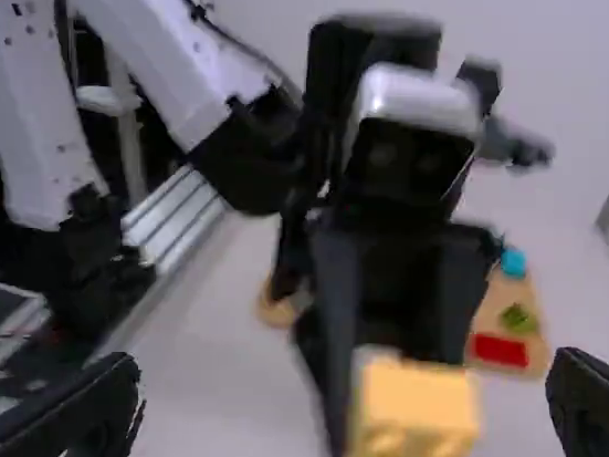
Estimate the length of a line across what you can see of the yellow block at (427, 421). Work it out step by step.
True span ≈ 3.5 cm
Edge pixels: (351, 409), (479, 430)
Apparent span = sqrt((479 - 351)^2 + (430 - 409)^2) = 130 px
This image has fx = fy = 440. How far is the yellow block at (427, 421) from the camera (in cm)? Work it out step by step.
Depth = focal length * true span / apparent span = 440 * 3.5 / 130 = 11.8 cm
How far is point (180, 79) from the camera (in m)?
0.257
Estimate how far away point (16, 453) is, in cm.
6.2
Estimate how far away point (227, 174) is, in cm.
27.1
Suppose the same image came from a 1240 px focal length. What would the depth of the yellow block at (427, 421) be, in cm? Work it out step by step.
Depth = focal length * true span / apparent span = 1240 * 3.5 / 130 = 33.4 cm
